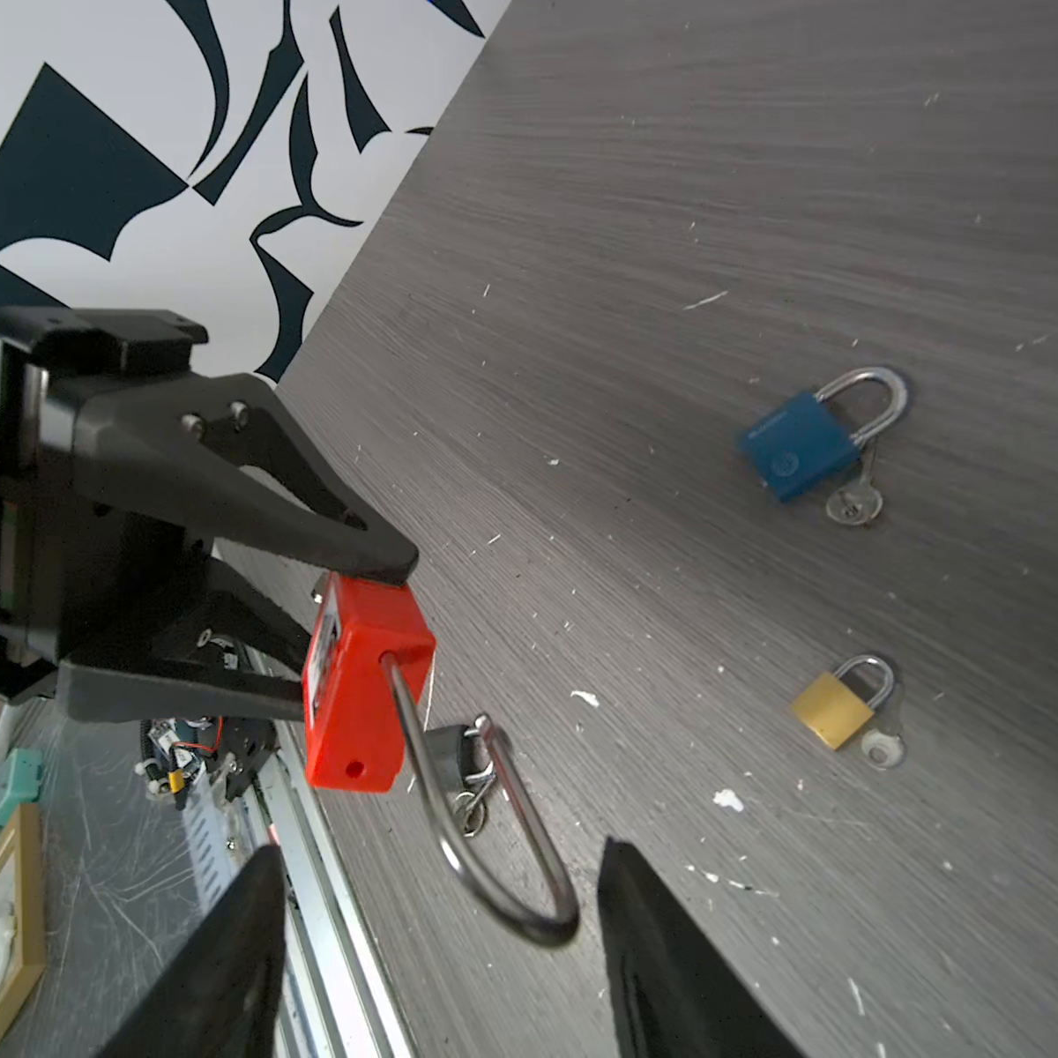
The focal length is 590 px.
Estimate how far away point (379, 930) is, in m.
0.328
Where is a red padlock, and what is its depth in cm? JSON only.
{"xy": [369, 622], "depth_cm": 12.8}
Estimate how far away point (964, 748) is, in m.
0.200
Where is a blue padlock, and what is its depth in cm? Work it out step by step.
Location: (798, 446)
Edges: (808, 391), (855, 462)
Size in pixels = sqrt((855 - 808)^2 + (462 - 391)^2) = 85 px
Actual size ≈ 3.5 cm
Distance from the camera = focal length * actual size / size in pixels = 590 * 3.5 / 85 = 24.3 cm
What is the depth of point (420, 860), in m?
0.325
